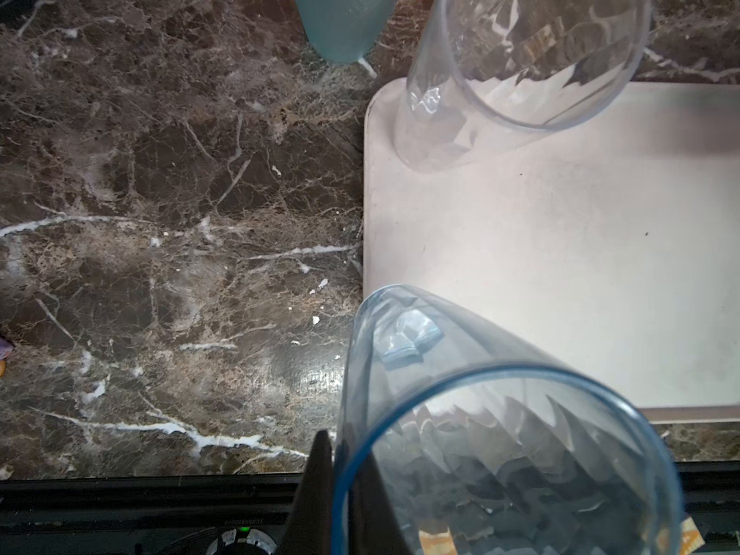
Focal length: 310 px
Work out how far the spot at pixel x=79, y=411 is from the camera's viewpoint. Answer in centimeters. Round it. 25cm from the camera.
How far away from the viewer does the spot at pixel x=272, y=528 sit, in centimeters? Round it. Approximately 28cm.
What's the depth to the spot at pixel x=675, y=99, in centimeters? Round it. Its depth is about 29cm.
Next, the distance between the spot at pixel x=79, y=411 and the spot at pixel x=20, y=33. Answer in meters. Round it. It's about 0.29m.
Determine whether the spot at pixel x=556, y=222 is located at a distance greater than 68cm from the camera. no
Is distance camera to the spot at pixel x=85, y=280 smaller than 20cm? no
